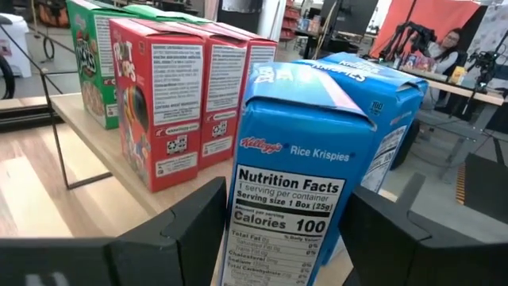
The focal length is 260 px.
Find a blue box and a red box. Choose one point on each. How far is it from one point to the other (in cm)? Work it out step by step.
Blue box: pixel (386, 91), depth ≈ 13.3 cm
Red box: pixel (226, 44), depth ≈ 20.8 cm
Gap in the image plane ≈ 10.7 cm
Depth gap = 20.8 - 13.3 = 7.5 cm
Straight-line distance = √(gap in the image plane² + depth gap²) = √(10.7² + 7.5²) = 13.1 cm
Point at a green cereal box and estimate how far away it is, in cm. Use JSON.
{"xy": [90, 13], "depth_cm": 23.5}
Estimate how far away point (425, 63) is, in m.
2.328
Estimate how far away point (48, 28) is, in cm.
379.0
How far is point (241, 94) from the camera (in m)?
0.245
